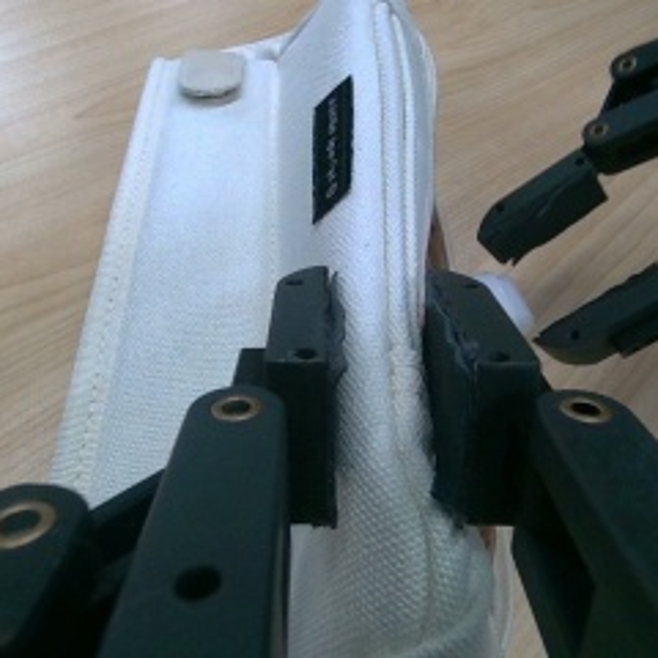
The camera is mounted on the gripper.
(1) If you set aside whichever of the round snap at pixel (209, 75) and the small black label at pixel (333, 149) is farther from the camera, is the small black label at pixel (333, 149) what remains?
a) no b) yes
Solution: b)
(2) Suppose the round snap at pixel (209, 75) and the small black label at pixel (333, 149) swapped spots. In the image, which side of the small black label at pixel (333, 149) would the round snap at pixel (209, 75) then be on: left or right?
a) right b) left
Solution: a)
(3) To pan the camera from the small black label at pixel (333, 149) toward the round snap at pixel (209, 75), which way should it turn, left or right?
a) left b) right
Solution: a)
